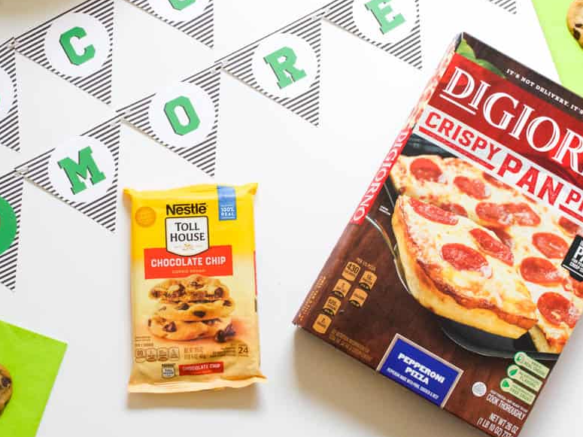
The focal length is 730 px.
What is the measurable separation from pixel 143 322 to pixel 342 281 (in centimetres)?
27

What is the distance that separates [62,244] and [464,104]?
1.86 feet

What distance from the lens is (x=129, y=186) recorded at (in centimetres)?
99

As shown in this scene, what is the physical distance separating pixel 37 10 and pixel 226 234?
41 cm

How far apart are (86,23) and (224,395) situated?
544mm

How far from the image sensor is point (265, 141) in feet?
3.35

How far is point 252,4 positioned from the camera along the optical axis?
1029 mm

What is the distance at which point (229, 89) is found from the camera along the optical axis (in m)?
1.02

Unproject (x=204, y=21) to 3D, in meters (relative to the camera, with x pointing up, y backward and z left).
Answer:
(0.28, -1.02, 0.12)

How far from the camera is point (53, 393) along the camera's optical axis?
3.13 ft

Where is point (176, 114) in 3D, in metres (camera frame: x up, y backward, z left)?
(0.14, -1.00, 0.16)

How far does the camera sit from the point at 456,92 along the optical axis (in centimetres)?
98

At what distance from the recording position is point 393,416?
1.03 metres

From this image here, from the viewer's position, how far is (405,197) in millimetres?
962

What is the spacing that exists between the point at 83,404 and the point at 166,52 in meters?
0.49

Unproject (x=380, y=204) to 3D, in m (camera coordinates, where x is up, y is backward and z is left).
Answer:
(0.02, -0.96, -0.11)

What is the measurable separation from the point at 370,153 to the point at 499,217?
194mm

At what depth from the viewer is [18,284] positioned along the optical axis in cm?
96
